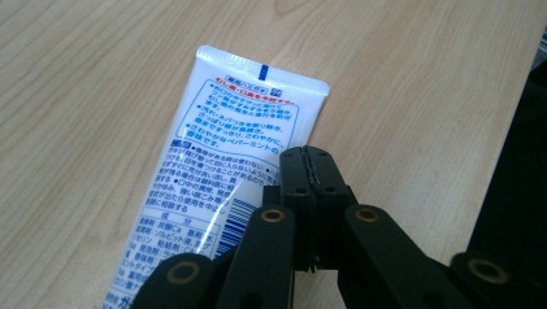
What is the distance between the camera and point 161,27? A rough figure will do. Say it as you would aloud. Five inches.
What is the distance between the camera and point 109,162? A rough figure will do. Say it as you would aloud. Five inches.
What is the distance between the camera and point 233,155? A rough figure will do. Say it as you would aloud. Five inches.
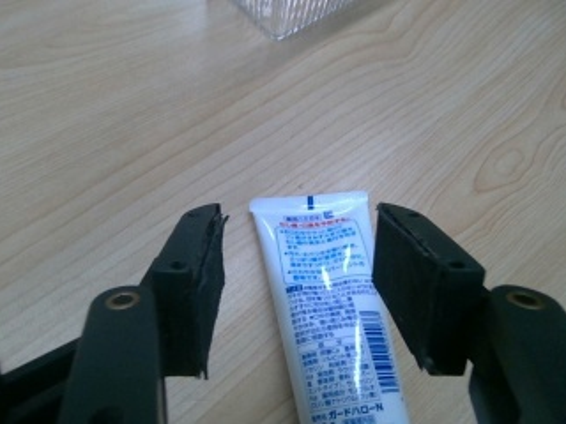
What is the distance between the camera and point 494,186? A rough figure will do. Say it as you would aloud. Nine inches.
What is the distance between the camera and point 221,22? A rough figure will do. Say it as you would aloud. Ten inches.
What is the distance between the camera and point 414,382? A rough figure will do. Say it as you would aloud. Seven inches.
